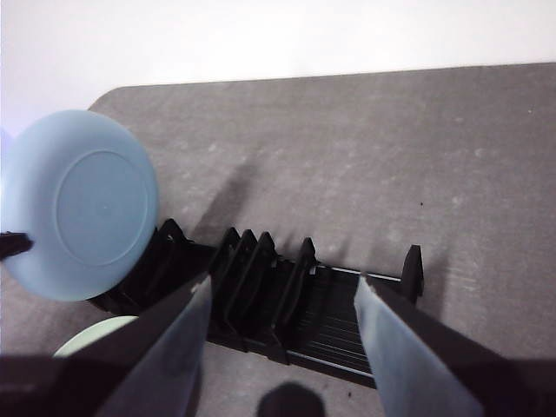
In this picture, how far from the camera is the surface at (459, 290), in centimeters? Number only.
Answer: 40.2
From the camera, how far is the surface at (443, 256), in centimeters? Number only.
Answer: 43.1
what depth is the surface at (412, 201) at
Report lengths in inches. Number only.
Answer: 19.3
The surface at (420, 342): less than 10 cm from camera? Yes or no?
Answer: Yes
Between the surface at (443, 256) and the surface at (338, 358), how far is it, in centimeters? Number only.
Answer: 16.1
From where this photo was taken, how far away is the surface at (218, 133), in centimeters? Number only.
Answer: 71.2
